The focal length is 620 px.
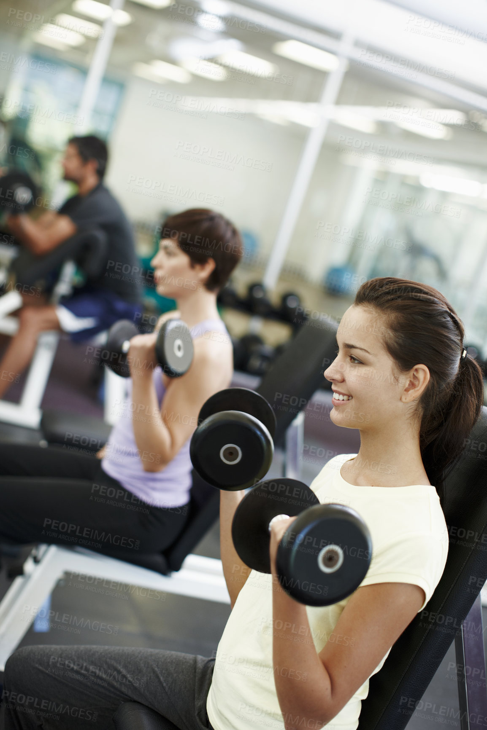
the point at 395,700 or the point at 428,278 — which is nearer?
the point at 395,700

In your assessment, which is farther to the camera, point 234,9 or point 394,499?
point 234,9

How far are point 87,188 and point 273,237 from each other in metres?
2.67

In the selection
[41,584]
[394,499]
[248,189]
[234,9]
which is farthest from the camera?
[248,189]

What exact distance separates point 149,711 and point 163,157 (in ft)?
16.2

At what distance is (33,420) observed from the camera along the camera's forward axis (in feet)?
10.6

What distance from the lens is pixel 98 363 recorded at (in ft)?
13.9

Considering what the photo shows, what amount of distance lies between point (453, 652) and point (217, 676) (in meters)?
1.78

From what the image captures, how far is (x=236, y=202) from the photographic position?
18.1 feet

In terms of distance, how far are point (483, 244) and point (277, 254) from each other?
2071 mm

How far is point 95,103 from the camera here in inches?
192

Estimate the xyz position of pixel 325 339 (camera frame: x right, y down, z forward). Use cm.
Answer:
(22, -7, 165)

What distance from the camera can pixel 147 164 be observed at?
5.33 m

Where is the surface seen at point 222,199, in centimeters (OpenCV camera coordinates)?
(-19, -148, 555)

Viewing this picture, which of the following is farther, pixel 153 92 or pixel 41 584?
pixel 153 92

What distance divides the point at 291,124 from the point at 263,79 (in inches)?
17.6

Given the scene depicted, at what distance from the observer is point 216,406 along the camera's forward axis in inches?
45.8

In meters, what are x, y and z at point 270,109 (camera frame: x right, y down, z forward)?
(0.24, -2.25, 5.44)

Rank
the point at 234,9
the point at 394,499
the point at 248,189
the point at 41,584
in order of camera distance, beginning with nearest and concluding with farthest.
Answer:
the point at 394,499 → the point at 41,584 → the point at 234,9 → the point at 248,189

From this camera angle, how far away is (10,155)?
509 centimetres

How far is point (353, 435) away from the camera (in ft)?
16.6

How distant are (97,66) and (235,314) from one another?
2511 millimetres

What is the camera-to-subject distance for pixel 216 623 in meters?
2.23
